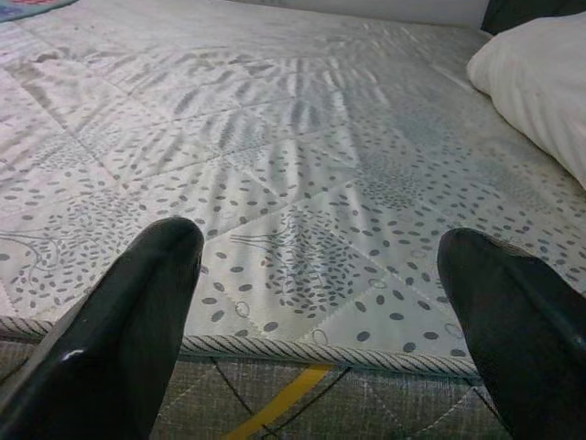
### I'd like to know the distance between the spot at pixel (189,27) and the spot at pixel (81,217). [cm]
Roughly 71.9 cm

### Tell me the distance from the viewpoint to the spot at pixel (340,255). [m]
Roughly 0.262 m

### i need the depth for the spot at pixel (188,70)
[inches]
Roughly 22.5 in

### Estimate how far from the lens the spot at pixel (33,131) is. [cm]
Roughly 36.3 cm

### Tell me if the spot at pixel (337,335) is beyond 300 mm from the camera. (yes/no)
No

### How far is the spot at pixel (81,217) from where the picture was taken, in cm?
Roughly 26.6 cm

